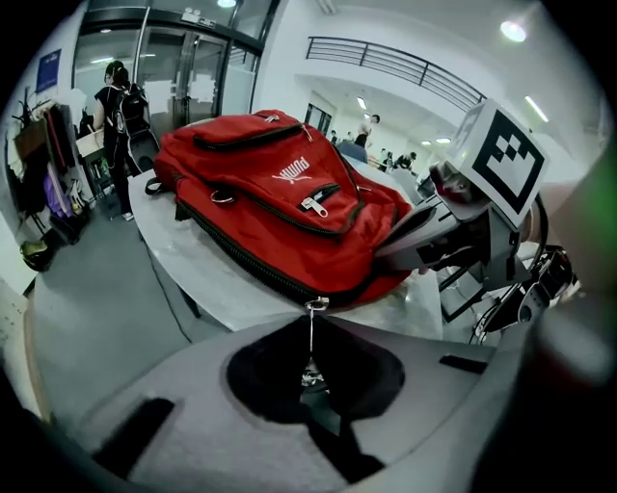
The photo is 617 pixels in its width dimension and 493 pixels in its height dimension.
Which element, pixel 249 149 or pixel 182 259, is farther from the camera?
pixel 249 149

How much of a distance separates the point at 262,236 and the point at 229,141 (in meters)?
0.142

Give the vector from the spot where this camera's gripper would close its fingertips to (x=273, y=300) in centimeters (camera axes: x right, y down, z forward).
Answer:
(-3.7, -0.7, 0.5)

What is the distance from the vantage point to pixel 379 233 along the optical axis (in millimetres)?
192

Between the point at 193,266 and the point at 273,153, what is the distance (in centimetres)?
19.8

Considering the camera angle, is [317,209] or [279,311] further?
[317,209]

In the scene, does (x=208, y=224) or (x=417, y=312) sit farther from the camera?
(x=417, y=312)

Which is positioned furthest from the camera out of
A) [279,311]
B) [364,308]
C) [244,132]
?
[244,132]

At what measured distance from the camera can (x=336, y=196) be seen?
0.779ft

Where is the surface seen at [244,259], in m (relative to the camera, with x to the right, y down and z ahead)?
(-0.053, 0.012, 0.116)

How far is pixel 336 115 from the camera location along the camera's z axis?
423.6 centimetres

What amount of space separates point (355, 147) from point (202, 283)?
1.612 metres

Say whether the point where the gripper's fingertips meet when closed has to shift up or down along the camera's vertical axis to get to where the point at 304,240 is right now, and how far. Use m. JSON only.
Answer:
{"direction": "up", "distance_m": 0.058}

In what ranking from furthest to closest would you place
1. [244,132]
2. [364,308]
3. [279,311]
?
[244,132] → [364,308] → [279,311]

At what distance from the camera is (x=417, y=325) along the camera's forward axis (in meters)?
0.132

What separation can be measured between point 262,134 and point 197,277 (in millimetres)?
206

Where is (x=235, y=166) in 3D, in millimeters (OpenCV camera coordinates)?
(-99, -109, 174)

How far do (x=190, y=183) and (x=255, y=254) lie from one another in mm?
121

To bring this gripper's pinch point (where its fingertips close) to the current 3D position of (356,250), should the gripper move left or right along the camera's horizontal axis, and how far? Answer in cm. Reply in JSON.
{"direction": "right", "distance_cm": 4.0}

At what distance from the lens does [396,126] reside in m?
3.802

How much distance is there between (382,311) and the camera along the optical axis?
13.7cm

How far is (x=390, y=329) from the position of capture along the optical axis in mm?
123

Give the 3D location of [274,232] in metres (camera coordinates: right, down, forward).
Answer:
(-0.035, -0.013, 0.148)

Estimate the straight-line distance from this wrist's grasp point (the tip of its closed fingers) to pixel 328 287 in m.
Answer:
0.024

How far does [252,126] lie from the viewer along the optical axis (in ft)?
0.568

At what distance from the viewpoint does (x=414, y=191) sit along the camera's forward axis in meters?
1.296

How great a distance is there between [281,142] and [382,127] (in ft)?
20.123
